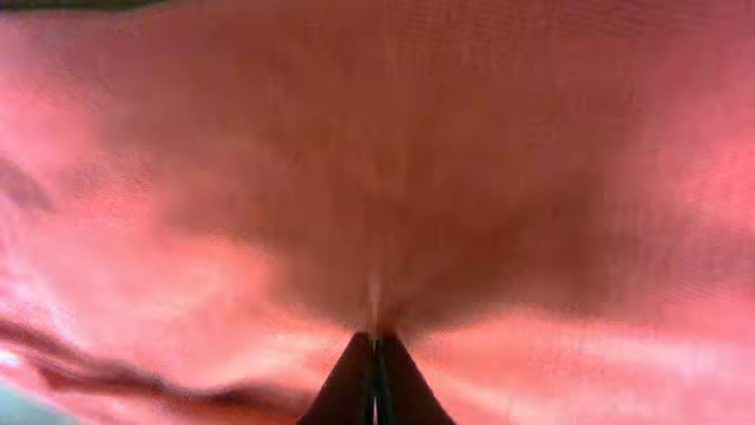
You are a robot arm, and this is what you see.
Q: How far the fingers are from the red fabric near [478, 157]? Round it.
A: 5 cm.
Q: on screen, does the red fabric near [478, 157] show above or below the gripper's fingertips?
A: Above.
